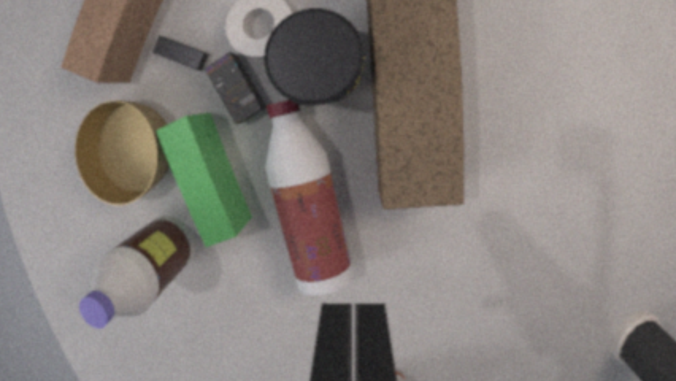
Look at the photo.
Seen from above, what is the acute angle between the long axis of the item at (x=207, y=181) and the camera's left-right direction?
70 deg.
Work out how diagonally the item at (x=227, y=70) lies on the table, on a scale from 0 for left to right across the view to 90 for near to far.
61 deg.
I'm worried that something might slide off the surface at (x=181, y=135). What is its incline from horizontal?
0 deg.
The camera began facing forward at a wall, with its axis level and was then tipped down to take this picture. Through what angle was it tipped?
77 deg.
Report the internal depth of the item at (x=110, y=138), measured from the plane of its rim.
4.0 centimetres.
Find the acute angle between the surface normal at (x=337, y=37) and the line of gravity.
0 deg.
